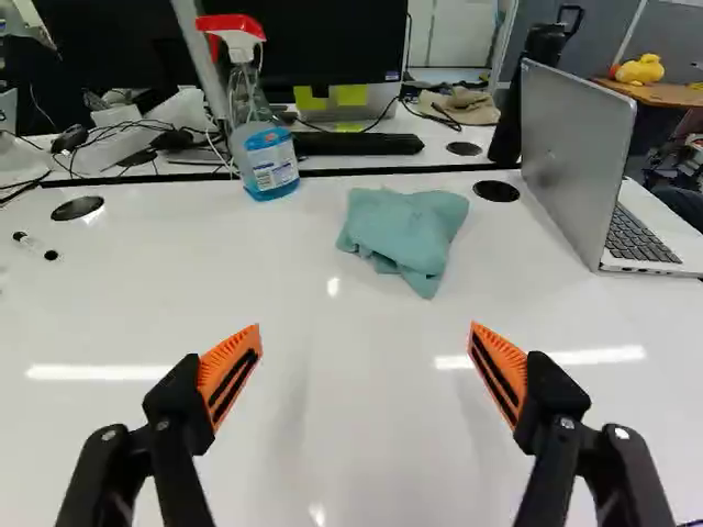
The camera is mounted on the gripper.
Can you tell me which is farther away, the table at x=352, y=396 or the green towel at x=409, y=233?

green towel

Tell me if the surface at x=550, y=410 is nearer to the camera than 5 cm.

no

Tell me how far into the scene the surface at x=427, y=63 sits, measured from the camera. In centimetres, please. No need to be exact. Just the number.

459

